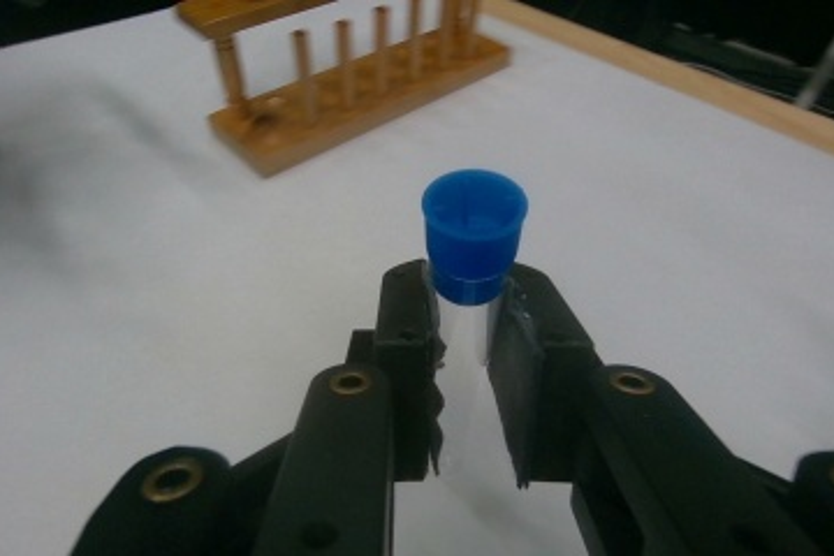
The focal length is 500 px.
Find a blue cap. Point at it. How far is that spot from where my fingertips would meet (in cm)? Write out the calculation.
Where the fingertips would meet: at (451, 316), depth: about 11.2 cm
Blue cap: at (476, 202), depth: about 7.3 cm
Ahead = object depth - fingertip depth = 7.3 - 11.2 = -3.9 cm
Right of the fingertips: about 0.0 cm
Down from the fingertips: about -1.9 cm
Distance = sqrt(ahead^2 + right^2 + down^2) = sqrt((-3.9)^2 + 0.0^2 + (-1.9)^2) = 4.3 cm
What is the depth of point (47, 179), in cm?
30.8
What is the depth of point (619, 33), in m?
1.56
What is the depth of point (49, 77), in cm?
39.1
